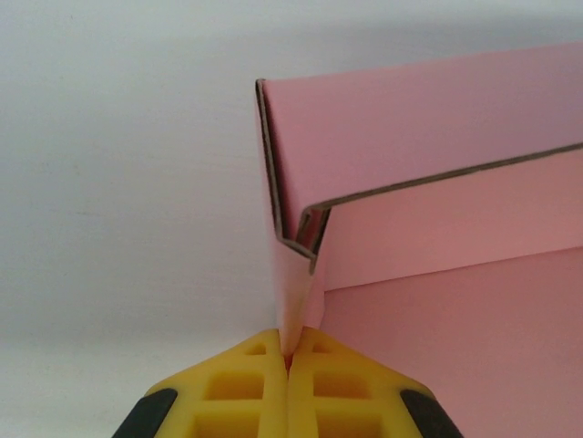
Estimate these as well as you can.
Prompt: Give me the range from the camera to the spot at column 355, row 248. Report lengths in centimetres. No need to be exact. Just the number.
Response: 13

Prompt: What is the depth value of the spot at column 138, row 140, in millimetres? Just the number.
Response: 151

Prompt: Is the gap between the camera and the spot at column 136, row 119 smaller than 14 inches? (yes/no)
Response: Yes.

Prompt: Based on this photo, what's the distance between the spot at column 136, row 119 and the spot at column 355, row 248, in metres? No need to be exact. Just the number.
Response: 0.11

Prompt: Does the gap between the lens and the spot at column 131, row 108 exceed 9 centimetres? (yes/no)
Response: Yes.

